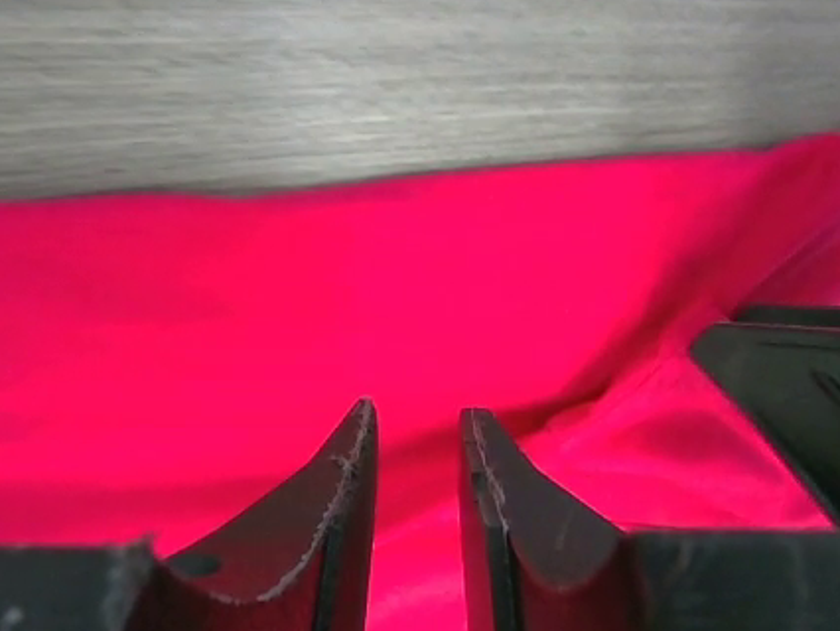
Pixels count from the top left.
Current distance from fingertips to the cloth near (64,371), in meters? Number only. 0.094
